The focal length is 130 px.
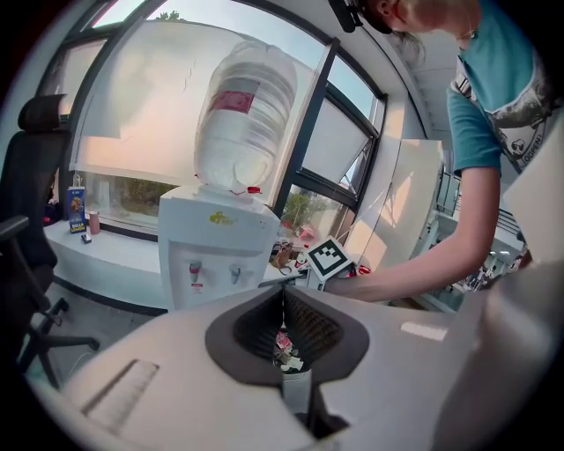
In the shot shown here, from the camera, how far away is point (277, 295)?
9.6 centimetres

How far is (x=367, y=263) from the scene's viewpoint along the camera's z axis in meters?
1.159

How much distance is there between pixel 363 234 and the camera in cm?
124.6

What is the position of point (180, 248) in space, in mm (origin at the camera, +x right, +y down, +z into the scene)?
(-246, 60, 266)

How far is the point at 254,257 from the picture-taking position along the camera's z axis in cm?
36.1

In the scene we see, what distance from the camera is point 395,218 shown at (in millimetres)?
990

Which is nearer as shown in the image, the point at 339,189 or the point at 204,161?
the point at 204,161

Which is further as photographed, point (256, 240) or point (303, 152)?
point (303, 152)

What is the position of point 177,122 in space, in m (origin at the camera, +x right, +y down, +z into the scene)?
(-0.635, -0.604, 0.549)

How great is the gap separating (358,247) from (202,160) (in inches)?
57.12

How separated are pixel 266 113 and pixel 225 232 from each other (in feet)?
1.032

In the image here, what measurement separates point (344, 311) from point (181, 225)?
32.4 centimetres

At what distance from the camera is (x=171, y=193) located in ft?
0.819

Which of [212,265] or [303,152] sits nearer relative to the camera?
[212,265]

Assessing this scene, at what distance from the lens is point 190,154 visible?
65.8 cm

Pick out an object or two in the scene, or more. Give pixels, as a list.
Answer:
- upturned clear jug (244, 114)

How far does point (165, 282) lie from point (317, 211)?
132.0 cm

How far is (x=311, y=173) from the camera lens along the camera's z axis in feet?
3.142
